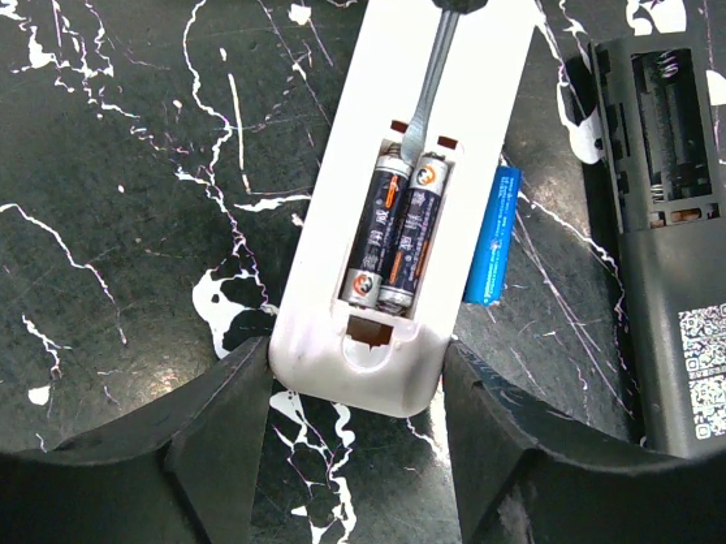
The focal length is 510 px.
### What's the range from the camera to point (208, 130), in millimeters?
151 mm

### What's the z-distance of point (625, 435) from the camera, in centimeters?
16.8 cm

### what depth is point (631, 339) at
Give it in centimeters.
16.8 cm

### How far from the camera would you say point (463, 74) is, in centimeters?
14.0 cm

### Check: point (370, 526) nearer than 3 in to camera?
No

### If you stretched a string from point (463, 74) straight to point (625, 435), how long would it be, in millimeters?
128 mm

